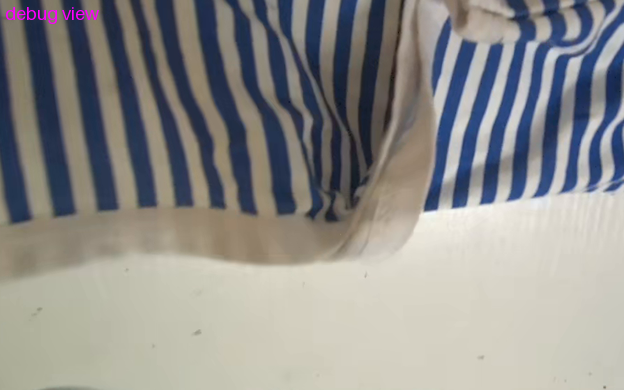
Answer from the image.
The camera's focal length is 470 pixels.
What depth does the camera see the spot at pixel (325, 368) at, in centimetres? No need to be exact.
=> 20 centimetres.
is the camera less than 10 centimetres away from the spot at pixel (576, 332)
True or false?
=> False.
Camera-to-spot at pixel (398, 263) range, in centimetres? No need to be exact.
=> 18 centimetres.
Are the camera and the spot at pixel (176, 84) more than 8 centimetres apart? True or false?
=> True.
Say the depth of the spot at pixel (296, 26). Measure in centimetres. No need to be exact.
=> 14 centimetres.
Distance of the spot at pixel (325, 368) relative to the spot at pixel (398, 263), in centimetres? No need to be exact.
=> 6 centimetres.
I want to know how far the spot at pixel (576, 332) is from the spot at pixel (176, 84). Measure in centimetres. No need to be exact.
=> 20 centimetres.
